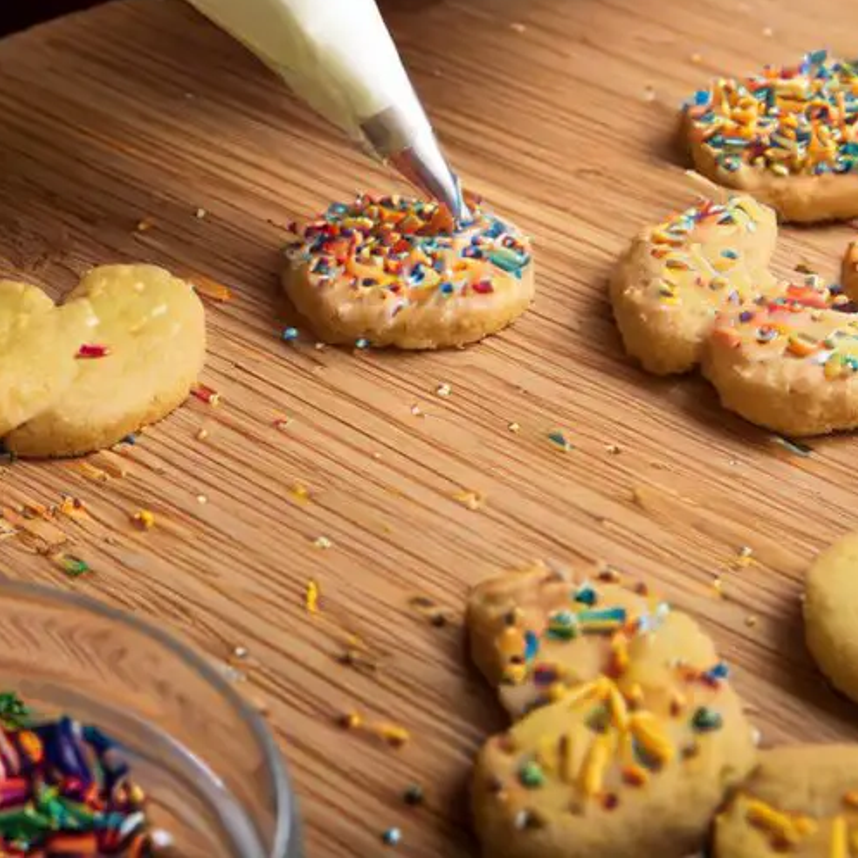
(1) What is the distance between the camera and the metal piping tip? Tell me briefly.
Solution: In this image, the depth of the metal piping tip is roughly 59.8 cm.
